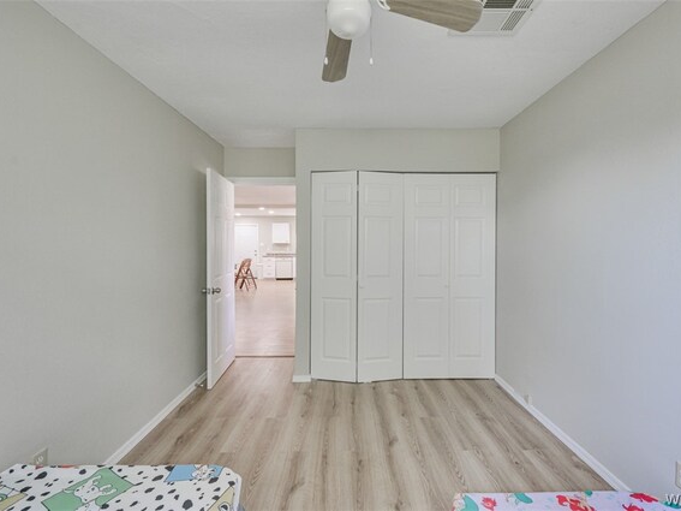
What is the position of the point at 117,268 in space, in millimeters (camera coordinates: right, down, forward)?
(-1396, 83, 2102)

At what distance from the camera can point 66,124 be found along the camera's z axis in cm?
174

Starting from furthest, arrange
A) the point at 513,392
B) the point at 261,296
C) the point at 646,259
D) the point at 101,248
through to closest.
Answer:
the point at 261,296, the point at 513,392, the point at 101,248, the point at 646,259

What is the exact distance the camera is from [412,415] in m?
2.59

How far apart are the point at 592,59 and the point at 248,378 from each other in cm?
372

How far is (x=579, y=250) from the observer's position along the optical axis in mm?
2069

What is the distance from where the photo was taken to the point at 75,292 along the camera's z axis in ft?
5.87

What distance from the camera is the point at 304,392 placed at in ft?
9.85

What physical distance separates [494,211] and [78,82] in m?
3.31

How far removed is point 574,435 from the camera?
2.11 metres

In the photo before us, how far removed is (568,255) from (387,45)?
178 centimetres

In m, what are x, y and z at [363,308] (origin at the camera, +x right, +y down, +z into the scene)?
(0.23, 0.52, 3.20)

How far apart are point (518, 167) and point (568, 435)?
2100 mm

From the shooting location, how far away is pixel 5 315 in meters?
1.44

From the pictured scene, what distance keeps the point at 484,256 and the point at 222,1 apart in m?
2.87

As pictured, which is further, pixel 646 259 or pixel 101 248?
pixel 101 248

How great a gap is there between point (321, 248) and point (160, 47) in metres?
1.90

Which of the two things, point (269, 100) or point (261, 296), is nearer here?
point (269, 100)

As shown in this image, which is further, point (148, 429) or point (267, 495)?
point (148, 429)

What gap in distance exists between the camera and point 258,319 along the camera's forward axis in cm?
588

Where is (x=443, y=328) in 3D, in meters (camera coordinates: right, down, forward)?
(1.04, 0.73, 3.25)

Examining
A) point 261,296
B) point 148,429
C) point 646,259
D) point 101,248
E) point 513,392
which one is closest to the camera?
point 646,259

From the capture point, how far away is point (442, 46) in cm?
185
